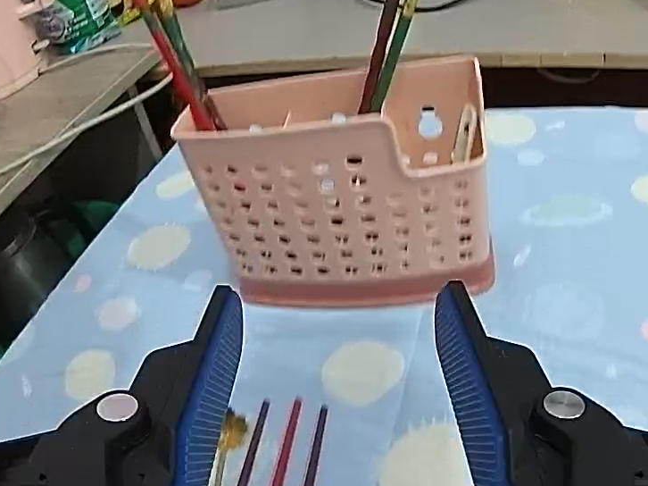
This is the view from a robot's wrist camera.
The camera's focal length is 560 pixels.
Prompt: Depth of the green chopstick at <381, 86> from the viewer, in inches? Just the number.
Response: 13.5

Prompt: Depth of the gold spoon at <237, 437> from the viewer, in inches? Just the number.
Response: 12.0

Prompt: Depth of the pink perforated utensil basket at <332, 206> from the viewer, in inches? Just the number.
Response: 13.2

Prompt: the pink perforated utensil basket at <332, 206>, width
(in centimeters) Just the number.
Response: 17.9

